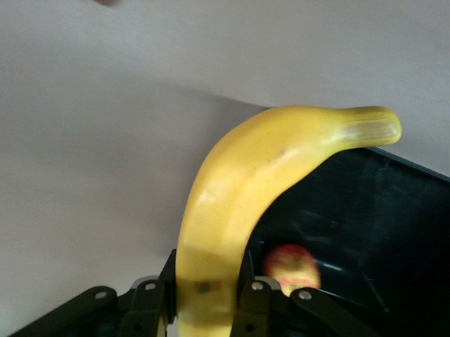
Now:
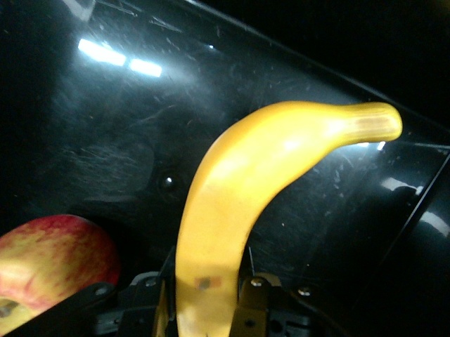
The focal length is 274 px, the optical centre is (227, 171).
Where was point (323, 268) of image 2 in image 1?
[405, 253]
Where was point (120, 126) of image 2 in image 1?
[310, 198]
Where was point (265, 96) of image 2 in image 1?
[383, 181]
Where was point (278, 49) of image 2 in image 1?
[391, 160]
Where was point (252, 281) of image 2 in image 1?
on the gripper
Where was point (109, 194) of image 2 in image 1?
[302, 229]
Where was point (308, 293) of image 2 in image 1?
on the gripper
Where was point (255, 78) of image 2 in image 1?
[379, 174]
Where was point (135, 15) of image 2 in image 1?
hidden
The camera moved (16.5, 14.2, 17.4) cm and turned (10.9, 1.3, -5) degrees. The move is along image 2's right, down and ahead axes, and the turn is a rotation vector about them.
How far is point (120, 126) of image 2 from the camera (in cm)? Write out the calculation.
In image 1: (310, 198)
Lens distortion: small
Without the rotation = (310, 198) rotated by (-10.9, -1.3, 5) degrees = (301, 259)
Disparity in x = 301 - 120 = 181 px
Pixels from centre = 301 - 227 = 74 px
Depth = (focal length · move right - pixels from centre · move ahead) / disparity = (274 · 16.5 - 74 · 17.4) / 181 = (4521 - 1287.6) / 181 = 3233.4 / 181 = 17.9 cm
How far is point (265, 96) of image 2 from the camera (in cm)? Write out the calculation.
In image 1: (383, 181)
Lens distortion: small
Without the rotation = (383, 181) rotated by (-10.9, -1.3, 5) degrees = (376, 247)
Disparity in y = 247 - 96 = 151 px
Pixels from centre = 247 - 171 = 76 px
Depth = (focal length · move down - pixels from centre · move ahead) / disparity = (274 · 14.2 - 76 · 17.4) / 151 = (3890.8 - 1322.4) / 151 = 2568.4 / 151 = 17.0 cm
